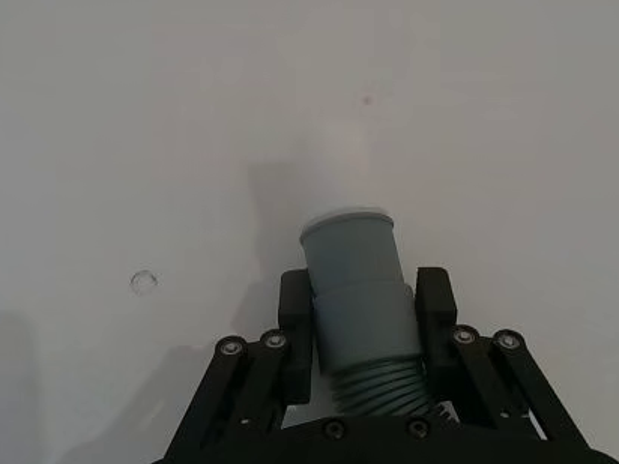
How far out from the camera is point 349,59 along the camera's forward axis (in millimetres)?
211

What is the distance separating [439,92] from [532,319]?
8.4 centimetres

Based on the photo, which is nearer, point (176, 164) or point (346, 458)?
point (346, 458)

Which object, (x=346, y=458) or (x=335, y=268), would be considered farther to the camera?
(x=335, y=268)

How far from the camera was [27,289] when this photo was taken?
180mm

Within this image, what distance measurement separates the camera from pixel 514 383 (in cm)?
13.7

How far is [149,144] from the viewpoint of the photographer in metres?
0.200

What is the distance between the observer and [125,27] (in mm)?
223

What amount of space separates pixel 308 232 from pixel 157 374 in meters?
0.059

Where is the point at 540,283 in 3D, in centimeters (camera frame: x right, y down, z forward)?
(6.8, 1.5, 17.1)

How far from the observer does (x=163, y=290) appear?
0.594 feet

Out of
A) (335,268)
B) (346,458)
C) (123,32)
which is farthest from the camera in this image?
(123,32)

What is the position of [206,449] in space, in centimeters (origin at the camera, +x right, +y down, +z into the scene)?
(-1.9, 4.0, 11.1)

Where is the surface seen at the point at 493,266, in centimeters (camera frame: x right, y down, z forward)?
(5.5, 1.0, 17.4)

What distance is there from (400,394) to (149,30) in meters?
0.160

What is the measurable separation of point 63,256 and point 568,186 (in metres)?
0.160

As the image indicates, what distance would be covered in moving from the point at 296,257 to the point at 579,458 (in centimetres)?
10.3

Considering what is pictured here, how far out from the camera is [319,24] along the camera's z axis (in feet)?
0.717

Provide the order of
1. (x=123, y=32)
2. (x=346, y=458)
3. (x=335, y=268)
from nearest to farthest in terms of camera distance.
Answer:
(x=346, y=458), (x=335, y=268), (x=123, y=32)

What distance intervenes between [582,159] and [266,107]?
0.108 m

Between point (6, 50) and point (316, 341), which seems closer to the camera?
point (316, 341)

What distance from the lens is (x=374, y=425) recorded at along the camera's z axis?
0.113 m

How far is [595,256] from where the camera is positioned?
175 mm
